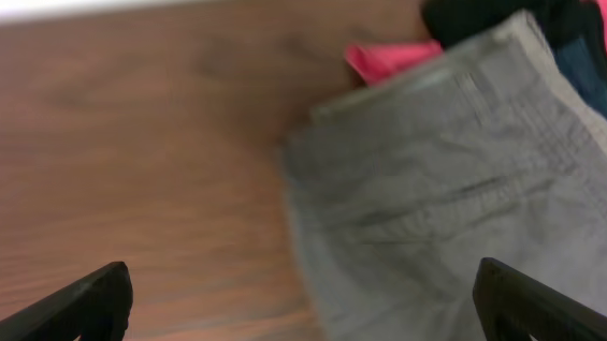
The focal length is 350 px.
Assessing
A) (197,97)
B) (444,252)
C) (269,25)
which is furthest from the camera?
(269,25)

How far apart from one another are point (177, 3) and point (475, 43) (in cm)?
28.1

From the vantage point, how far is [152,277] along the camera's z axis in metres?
0.277

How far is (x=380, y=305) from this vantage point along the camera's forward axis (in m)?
0.280

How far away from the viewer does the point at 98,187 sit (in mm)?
291

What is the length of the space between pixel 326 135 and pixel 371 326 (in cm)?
16.0

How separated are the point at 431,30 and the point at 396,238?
0.702 ft

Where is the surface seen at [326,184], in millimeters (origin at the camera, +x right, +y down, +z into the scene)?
(19, 12, 301)

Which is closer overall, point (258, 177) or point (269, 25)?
point (258, 177)

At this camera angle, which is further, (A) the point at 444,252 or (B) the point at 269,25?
(B) the point at 269,25

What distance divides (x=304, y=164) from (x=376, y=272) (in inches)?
4.27

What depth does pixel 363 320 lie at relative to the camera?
0.915 ft

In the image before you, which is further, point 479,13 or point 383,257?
point 479,13

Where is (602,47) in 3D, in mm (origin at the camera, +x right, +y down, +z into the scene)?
(287, -118, 332)

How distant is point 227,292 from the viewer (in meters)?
0.280

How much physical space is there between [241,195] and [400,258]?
0.143 meters

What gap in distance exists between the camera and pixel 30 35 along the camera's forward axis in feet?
1.042

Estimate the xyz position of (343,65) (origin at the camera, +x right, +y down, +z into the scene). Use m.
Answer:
(0.039, -0.103, 0.341)

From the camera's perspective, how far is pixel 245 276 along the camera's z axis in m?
0.284

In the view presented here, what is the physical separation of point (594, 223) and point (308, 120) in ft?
0.835

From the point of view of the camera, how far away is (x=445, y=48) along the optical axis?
0.329m

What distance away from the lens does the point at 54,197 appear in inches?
11.22

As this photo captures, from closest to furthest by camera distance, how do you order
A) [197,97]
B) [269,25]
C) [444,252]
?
[444,252] → [197,97] → [269,25]
